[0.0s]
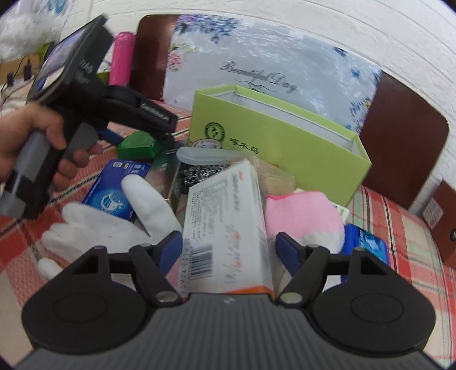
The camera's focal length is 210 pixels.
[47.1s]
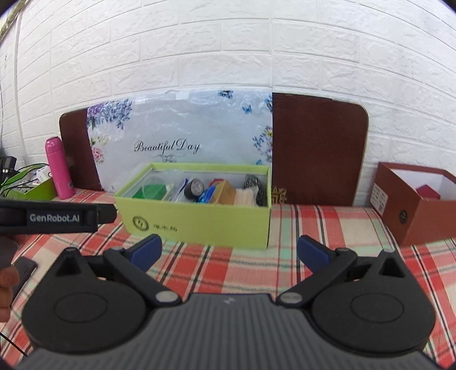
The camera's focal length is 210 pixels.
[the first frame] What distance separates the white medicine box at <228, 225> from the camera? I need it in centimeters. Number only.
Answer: 13.5
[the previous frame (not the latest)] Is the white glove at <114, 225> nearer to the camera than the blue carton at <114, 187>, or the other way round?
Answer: white glove
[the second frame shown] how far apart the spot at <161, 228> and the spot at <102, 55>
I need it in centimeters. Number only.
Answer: 47.3
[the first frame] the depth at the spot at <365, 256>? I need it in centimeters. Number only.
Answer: 7.5
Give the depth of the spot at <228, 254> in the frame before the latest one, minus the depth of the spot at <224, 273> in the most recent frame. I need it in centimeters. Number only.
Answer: -18.7
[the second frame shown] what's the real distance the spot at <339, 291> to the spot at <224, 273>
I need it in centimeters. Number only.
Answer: 27.6
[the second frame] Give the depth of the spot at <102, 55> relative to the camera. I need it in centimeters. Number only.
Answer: 41.0
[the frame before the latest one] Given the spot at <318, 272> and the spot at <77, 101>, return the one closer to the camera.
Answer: spot at <318, 272>
